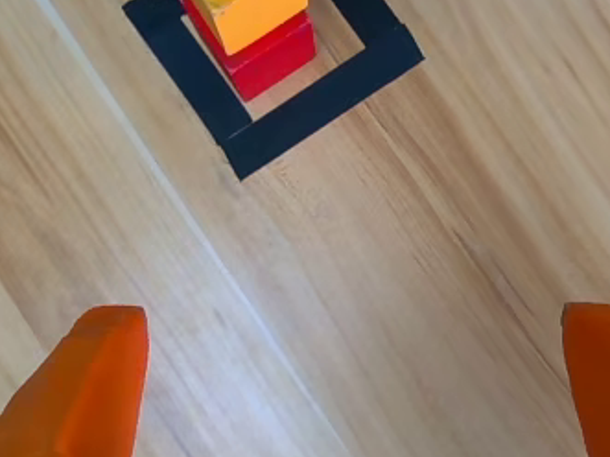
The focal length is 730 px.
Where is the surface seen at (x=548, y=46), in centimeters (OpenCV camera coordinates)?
(11.2, -8.3, 33.6)

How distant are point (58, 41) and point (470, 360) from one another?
0.800 ft

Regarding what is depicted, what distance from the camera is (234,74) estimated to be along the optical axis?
0.309m

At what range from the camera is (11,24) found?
35.6 centimetres

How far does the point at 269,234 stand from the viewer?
334 millimetres

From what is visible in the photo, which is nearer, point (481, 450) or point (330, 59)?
point (481, 450)

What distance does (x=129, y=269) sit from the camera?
33.6cm

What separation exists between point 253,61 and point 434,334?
0.466 ft

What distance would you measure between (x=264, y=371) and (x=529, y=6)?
208 mm

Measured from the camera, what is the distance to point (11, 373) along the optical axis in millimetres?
333

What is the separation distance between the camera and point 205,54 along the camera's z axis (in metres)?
0.347

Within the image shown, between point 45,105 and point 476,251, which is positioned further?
point 45,105

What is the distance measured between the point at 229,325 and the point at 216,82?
11.3cm

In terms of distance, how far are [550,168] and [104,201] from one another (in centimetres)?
20.6

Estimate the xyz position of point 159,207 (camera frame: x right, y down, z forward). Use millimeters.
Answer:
(-67, -9, 339)

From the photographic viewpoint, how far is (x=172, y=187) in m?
0.340

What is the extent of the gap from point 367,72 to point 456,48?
4.2 centimetres

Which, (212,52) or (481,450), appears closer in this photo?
(481,450)

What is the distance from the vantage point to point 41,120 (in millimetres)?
349

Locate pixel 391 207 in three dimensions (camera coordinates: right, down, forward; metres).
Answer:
(0.040, -0.009, 0.331)

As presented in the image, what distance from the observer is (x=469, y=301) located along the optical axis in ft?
1.061
